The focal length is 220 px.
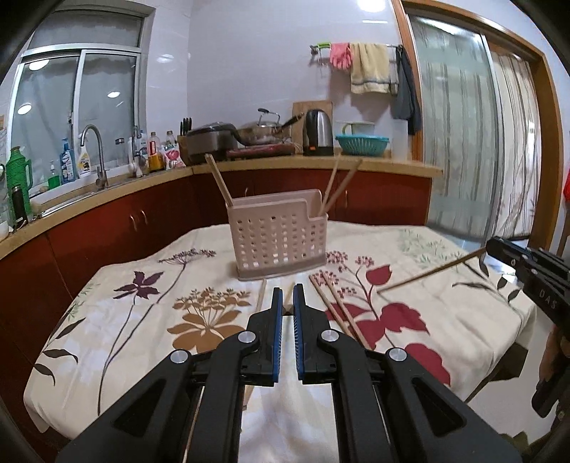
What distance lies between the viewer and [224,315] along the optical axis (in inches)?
12.66

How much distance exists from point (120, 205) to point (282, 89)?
1.186 m

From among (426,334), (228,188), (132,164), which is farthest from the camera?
(132,164)

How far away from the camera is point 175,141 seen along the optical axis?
1.191m

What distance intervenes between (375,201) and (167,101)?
1644 millimetres

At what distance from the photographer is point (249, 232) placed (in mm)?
371

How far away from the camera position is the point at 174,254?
0.561 meters

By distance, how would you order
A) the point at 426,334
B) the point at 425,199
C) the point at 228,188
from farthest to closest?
1. the point at 228,188
2. the point at 425,199
3. the point at 426,334

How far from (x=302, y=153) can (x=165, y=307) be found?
105.5 centimetres

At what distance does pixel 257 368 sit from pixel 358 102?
140.9 cm

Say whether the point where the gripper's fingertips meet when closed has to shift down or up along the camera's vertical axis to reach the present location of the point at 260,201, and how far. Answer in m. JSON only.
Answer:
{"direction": "up", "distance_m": 0.107}

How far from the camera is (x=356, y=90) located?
1002mm

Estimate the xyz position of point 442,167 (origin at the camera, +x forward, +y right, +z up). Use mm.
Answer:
(1226, 1131, 518)

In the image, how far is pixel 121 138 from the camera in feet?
3.359

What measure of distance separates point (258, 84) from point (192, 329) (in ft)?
5.029

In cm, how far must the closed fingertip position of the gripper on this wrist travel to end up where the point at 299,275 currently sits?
28.9

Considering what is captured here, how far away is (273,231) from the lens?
14.95 inches

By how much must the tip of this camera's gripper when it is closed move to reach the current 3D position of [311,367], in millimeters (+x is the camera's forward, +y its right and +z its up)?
(-67, 9, -8)

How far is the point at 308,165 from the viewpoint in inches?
31.48

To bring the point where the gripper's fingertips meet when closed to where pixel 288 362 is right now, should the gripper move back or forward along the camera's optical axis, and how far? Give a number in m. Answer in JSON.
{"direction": "forward", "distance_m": 0.108}

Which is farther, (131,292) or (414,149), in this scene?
(414,149)

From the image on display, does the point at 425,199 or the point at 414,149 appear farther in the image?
the point at 414,149

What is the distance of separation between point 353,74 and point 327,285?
1.222 m

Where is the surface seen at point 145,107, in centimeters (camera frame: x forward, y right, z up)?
(110.6, -100.8, 94.8)

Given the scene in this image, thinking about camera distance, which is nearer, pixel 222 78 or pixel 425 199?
pixel 425 199

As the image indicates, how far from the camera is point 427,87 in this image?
1.024 meters

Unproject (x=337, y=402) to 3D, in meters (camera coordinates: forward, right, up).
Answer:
(0.050, 0.015, -0.048)
